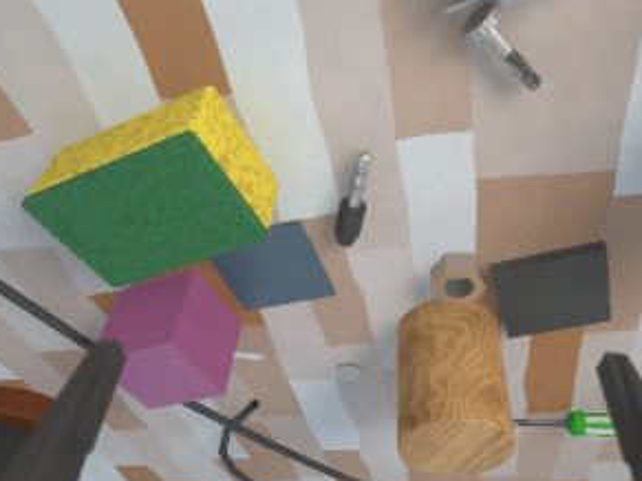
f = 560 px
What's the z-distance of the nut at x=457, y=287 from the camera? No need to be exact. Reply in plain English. 12 inches or so.
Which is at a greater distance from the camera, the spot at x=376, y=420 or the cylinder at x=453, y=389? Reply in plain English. The spot at x=376, y=420 is further away.
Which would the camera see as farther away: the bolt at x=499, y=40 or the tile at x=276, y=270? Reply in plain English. The tile is more distant.
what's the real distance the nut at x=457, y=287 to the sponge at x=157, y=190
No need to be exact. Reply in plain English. That's roughly 6 inches.
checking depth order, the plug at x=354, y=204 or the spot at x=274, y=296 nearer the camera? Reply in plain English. The plug at x=354, y=204 is the nearer one.
